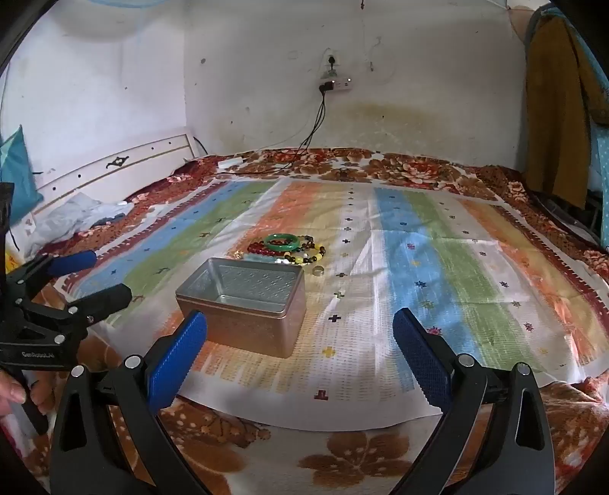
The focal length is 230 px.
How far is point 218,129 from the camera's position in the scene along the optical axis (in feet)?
4.175

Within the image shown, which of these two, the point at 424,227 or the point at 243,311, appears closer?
the point at 243,311

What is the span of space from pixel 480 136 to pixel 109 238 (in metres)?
1.687

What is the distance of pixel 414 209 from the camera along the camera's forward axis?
25.94 inches

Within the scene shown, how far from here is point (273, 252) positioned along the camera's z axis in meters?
0.453

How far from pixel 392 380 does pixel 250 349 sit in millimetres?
163

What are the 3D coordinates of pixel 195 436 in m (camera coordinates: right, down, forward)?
(-0.105, 0.181, 0.153)

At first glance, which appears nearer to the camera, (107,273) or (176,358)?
(176,358)

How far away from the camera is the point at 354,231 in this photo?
53.0cm

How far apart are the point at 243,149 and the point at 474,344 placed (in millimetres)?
1437

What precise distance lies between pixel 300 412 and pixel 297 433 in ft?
0.073

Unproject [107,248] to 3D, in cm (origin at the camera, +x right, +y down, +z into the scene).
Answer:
(-54.4, -0.4, 48.0)

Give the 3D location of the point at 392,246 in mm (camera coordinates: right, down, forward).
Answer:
(184, -6, 463)

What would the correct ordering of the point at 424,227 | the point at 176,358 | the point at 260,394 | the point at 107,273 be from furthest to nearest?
the point at 424,227 > the point at 107,273 > the point at 260,394 > the point at 176,358

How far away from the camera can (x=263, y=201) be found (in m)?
0.735

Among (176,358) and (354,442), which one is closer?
(176,358)

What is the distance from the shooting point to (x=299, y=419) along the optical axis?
6.91 inches

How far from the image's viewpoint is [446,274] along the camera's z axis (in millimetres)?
374

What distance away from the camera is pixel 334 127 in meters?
1.114

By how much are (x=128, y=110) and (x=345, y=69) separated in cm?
117.4

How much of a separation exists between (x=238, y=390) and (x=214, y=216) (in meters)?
0.531

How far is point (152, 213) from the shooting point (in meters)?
0.710

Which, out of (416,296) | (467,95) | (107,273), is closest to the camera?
(416,296)
